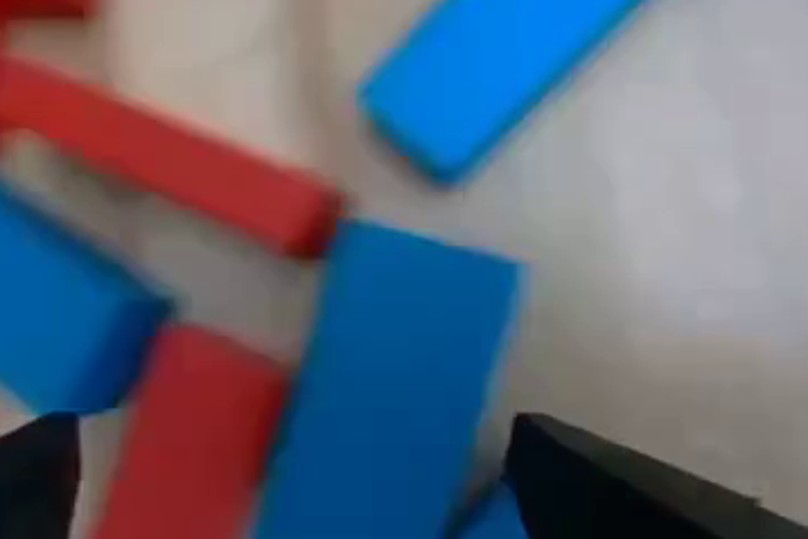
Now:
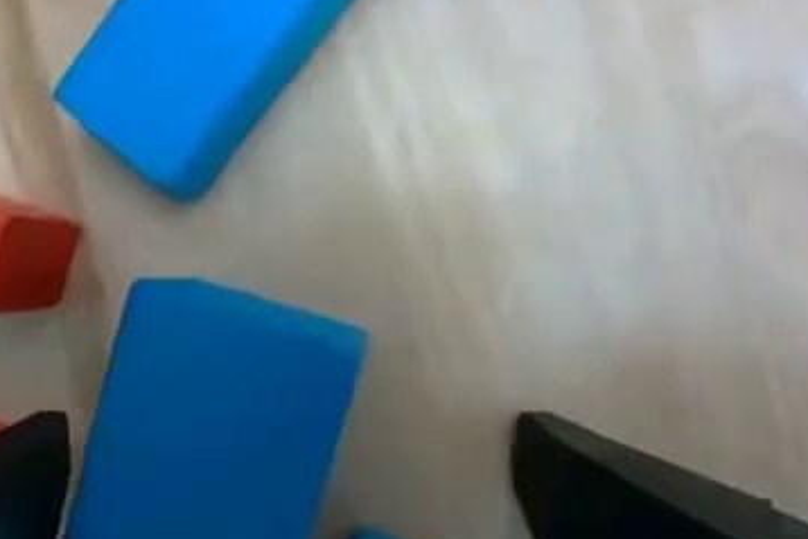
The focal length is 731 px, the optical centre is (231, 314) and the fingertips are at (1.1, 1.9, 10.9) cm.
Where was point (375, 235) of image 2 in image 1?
[591, 226]
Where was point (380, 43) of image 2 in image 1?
[626, 74]
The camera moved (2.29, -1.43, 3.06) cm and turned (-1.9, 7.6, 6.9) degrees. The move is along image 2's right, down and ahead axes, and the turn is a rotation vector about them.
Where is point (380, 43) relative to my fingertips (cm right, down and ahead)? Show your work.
Same point in image 1: (626, 74)
Lens distortion: small
With the camera's turn undone = (626, 74) rotated by (1.9, -7.6, -6.9) degrees = (482, 23)
Shift in x = 482 - 380 = 102 px
Pixels from centre = 482 - 231 = 251 px
Depth = (focal length * move right - pixels from centre * move ahead) / shift = (731 * 2.29 - 251 * 3.06) / 102 = (1673.99 - 768.06) / 102 = 905.93 / 102 = 8.9 cm
Right of the camera = (x - centre x) * depth / focal length = (380 - 231) * 8.9 / 731 = 1.8 cm
Down from the camera = (y - centre y) * depth / focal length = (43 - 314) * 8.9 / 731 = -3.3 cm
From the fingertips = (right, down, depth) - fingertips = (1.8, -3.3, 8.9) - (1.1, 1.9, 10.9) = (0.7, -5.2, -2.0) cm
Between the fingers? no
